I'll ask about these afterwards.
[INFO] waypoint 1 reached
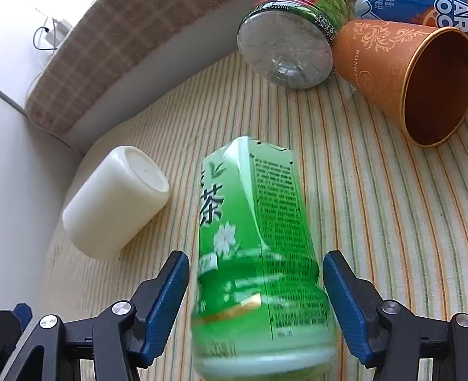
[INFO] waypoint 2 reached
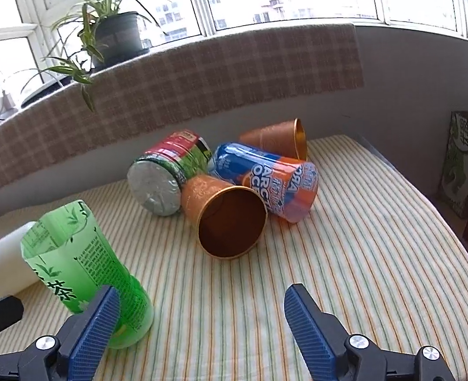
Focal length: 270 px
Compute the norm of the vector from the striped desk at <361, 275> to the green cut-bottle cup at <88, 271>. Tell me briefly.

Approximately 21.5 cm.

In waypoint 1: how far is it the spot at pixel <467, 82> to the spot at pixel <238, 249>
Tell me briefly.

16.2 cm or so.

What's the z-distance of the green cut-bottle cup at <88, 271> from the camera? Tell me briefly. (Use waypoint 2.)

The green cut-bottle cup at <88, 271> sits about 14.6 cm away.

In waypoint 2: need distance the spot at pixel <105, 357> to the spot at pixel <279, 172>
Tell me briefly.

Best guess: 23.2 cm.

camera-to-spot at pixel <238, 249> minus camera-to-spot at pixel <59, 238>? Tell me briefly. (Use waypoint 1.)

Roughly -28.7 cm.

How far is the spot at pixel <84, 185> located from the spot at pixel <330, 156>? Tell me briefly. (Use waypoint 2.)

That's roughly 45.8 cm.

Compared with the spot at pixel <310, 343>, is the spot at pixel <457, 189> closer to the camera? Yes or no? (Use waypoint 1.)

No.

